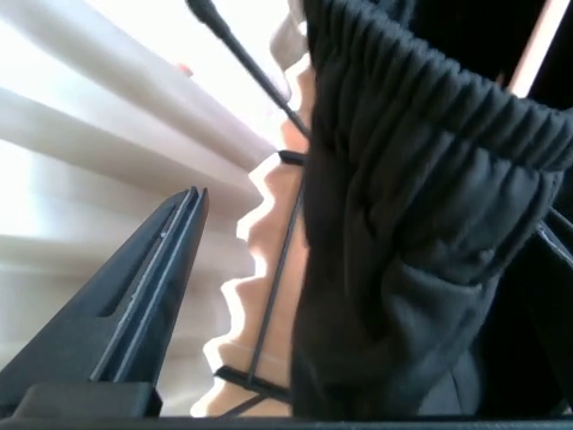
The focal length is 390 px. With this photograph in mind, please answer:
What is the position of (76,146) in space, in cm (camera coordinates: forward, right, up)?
(75.8, -38.7, 12.8)

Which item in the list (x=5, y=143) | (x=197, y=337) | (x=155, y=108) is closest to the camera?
(x=5, y=143)

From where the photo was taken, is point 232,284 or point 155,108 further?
point 232,284

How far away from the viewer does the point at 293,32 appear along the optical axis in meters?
1.40

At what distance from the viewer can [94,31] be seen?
0.72 meters

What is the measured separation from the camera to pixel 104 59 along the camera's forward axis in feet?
2.52

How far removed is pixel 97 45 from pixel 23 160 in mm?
246

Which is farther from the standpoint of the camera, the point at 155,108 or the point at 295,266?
the point at 295,266

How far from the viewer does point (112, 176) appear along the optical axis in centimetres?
86.0

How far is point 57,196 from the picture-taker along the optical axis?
2.420 feet

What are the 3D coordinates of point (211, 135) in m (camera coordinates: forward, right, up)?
(1.137, -0.210, 0.227)

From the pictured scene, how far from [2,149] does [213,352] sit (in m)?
0.96

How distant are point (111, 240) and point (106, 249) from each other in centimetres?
2.1

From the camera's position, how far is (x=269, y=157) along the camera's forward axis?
1432 millimetres

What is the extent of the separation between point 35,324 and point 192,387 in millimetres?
682

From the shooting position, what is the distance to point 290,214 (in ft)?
4.50

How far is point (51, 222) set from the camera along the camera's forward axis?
2.390 feet

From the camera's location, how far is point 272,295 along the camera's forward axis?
133.2cm

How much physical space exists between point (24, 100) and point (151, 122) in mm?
298

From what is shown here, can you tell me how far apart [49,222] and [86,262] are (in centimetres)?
12.1

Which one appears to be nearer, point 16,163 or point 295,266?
point 16,163

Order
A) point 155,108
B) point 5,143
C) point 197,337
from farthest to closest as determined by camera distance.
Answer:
point 197,337
point 155,108
point 5,143

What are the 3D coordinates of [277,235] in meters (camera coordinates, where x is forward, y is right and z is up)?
(1.383, -0.028, -0.074)
